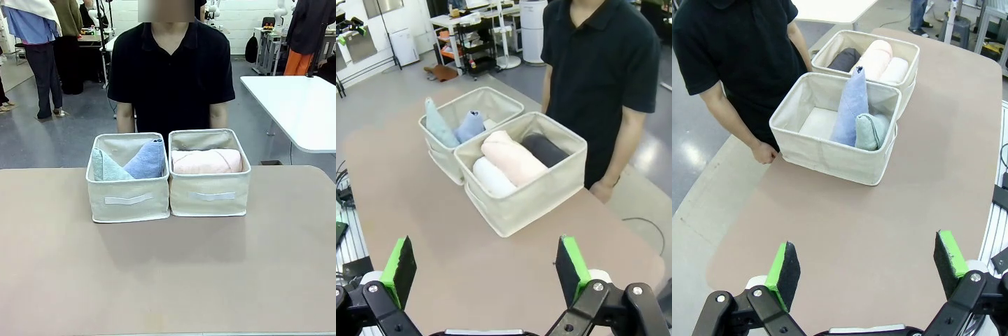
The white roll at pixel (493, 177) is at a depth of 67.0 cm.
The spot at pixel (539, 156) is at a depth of 72.5 cm.
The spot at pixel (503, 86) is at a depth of 294.3 cm.
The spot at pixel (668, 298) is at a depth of 102.2 cm.
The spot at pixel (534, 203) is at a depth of 61.9 cm.
